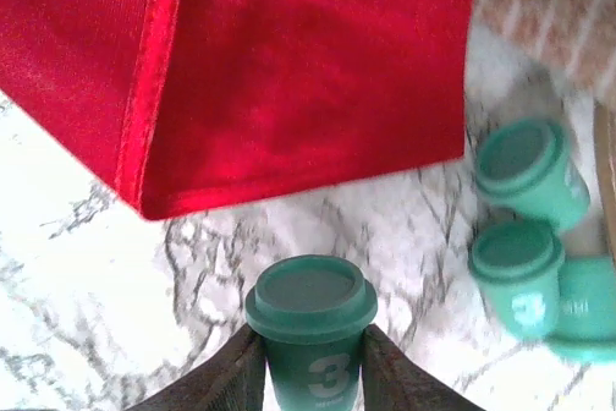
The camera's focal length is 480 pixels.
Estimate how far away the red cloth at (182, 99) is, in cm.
16.0
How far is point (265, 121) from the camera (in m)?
0.166
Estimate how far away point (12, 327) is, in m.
0.159
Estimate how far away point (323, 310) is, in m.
0.122
